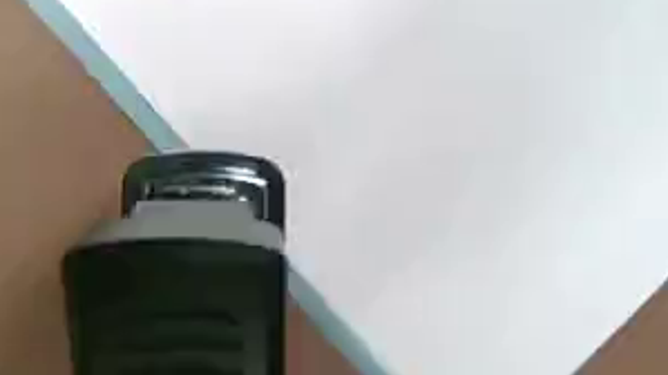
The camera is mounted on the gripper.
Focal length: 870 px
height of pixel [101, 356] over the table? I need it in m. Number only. 0.213
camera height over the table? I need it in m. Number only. 0.326
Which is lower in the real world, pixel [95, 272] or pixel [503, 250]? pixel [503, 250]
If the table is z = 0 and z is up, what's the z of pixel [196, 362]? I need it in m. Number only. 0.216
